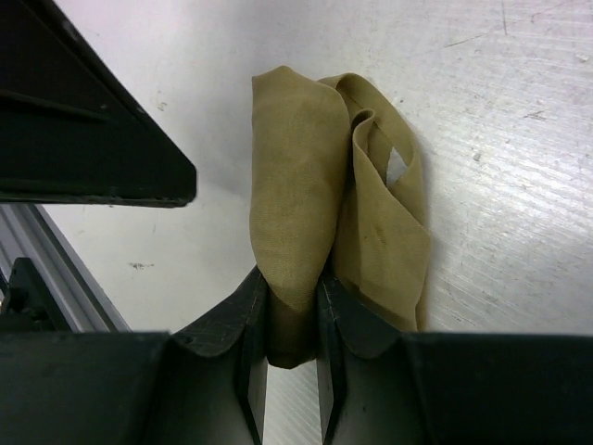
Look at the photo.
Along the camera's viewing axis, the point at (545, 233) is 11.0 cm out.
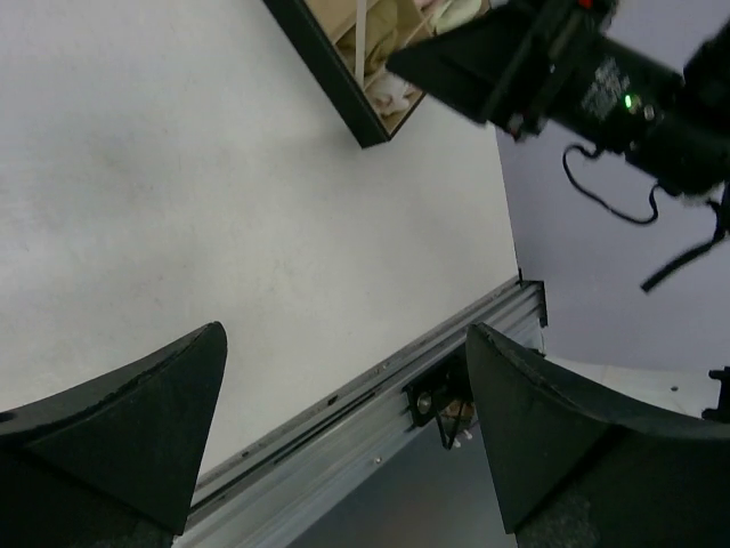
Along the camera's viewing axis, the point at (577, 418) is 7.3 cm out.
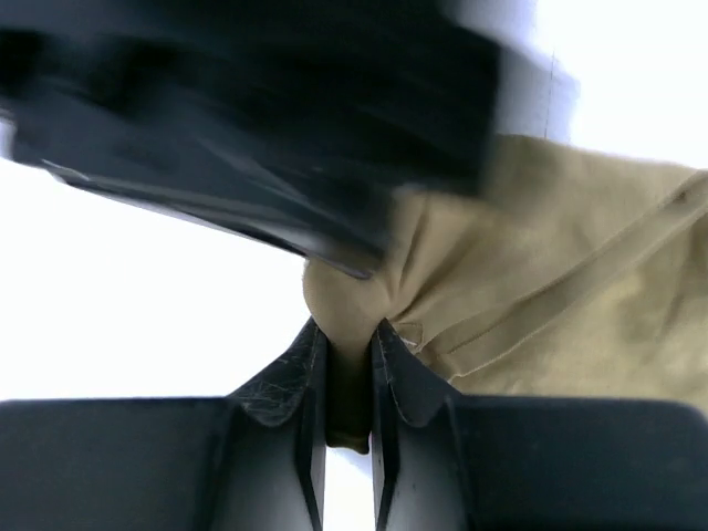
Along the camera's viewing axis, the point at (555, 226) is 13.9 cm out.
